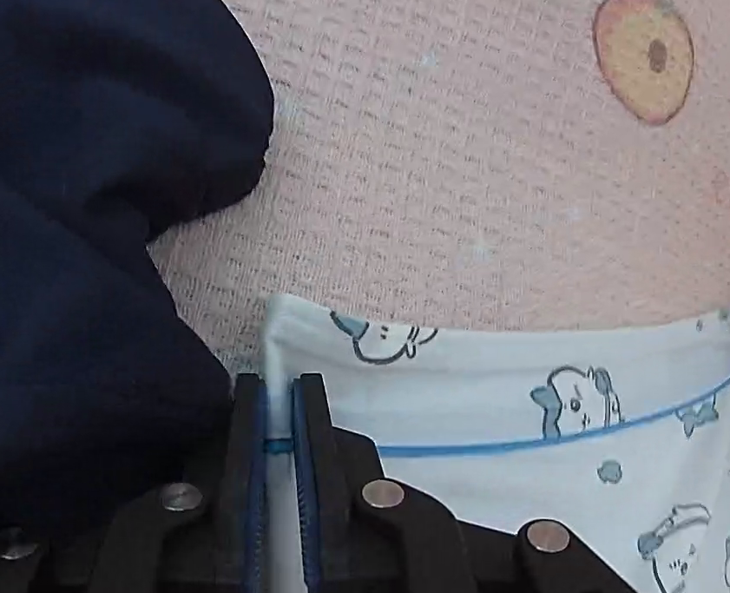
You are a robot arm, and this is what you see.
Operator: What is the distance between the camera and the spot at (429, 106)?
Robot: 137 millimeters.
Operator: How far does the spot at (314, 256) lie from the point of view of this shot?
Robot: 133 millimeters.
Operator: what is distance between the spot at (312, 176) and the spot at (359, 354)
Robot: 46 millimeters.
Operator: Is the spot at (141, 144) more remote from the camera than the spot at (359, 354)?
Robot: No.
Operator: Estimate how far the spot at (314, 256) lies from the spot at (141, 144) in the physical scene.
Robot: 54 millimeters.
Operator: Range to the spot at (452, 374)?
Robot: 139 millimeters.
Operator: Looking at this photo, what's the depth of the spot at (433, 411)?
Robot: 136 millimeters.
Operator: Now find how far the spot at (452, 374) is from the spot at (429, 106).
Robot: 71 millimeters.
